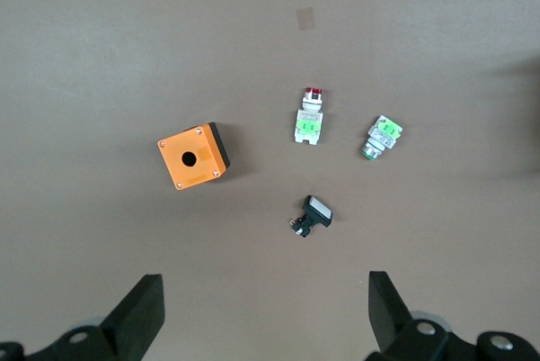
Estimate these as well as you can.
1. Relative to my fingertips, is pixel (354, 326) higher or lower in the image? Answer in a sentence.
In the image, pixel (354, 326) appears lower than the fingertips.
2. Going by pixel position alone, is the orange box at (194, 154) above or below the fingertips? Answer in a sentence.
The orange box at (194, 154) appears above the fingertips in the frame.
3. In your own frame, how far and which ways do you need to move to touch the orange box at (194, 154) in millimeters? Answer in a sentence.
The arm brings its fingertips to the orange box by translating the gripper 126 mm left, 25 mm up and 334 mm forward.
